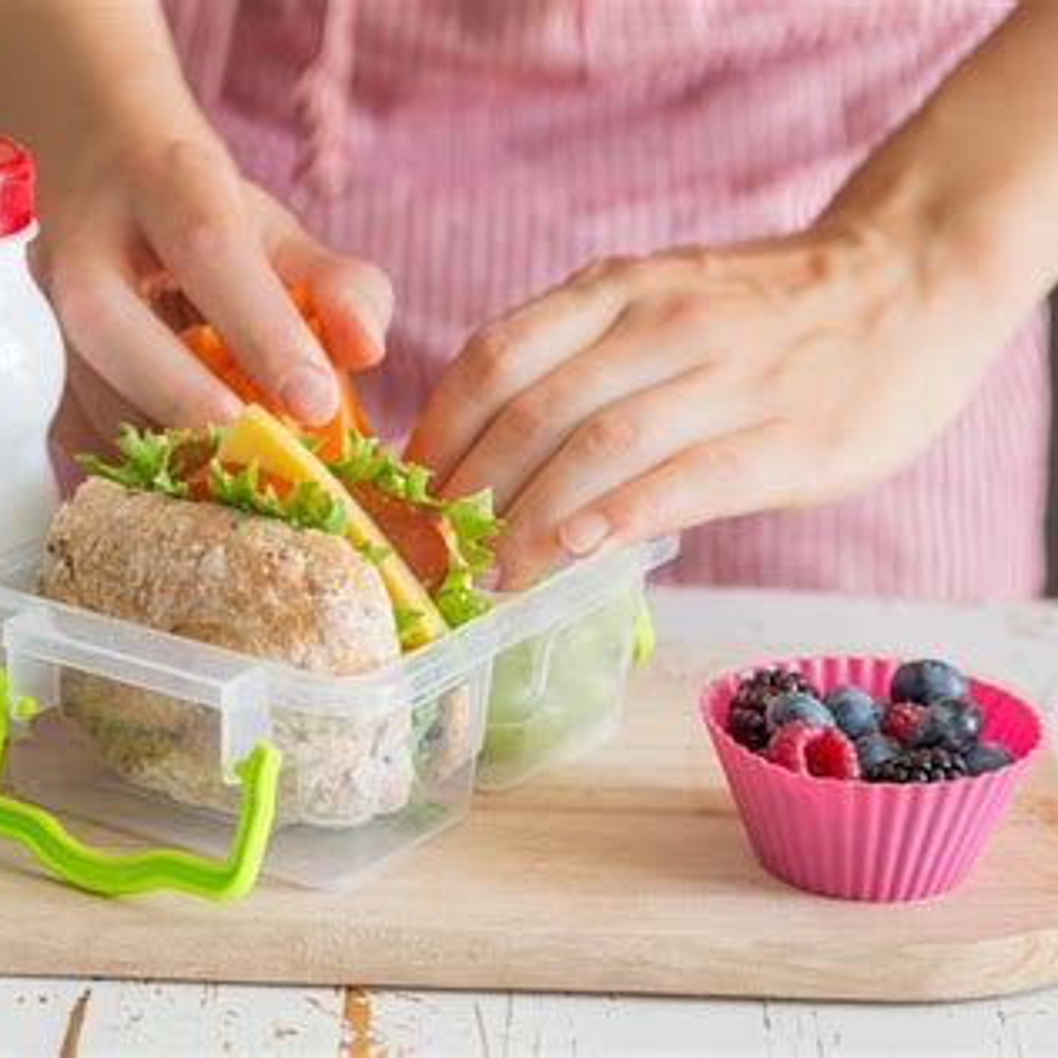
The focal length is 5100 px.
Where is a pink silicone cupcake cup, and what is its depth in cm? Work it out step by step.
Location: (868, 811)
Endpoints: (728, 785), (1006, 808)
Apparent span = √((1006 − 728)² + (808 − 785)²) = 279 px
True span ≈ 6.0 cm
Depth = focal length × true span ÷ apparent span = 5100 × 6.0 ÷ 279 = 109.7 cm
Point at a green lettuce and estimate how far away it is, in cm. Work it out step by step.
Location: (323, 503)
Endpoints: (78, 457), (493, 554)
Apparent span = √((493 − 78)² + (554 − 457)²) = 426 px
True span ≈ 9.4 cm
Depth = focal length × true span ÷ apparent span = 5100 × 9.4 ÷ 426 = 112.5 cm
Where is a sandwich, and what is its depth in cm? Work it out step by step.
Location: (276, 600)
Endpoints: (75, 493), (473, 718)
Apparent span = √((473 − 75)² + (718 − 493)²) = 457 px
True span ≈ 9.9 cm
Depth = focal length × true span ÷ apparent span = 5100 × 9.9 ÷ 457 = 110.5 cm
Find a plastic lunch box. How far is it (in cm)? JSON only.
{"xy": [276, 734], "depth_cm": 109.1}
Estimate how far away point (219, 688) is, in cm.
108.1
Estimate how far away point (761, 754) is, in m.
1.108
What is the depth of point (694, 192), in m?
1.408
